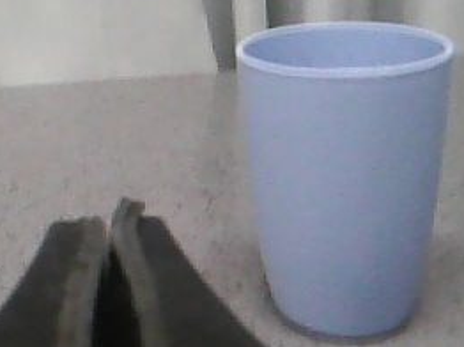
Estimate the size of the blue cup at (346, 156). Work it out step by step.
Physical size ≈ 12.4 cm
Endpoints: (346, 22), (346, 337)
Size in pixels = 337 − 22 = 315 px
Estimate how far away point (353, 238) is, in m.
0.31
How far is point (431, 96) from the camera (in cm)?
29.7
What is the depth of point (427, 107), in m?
0.30
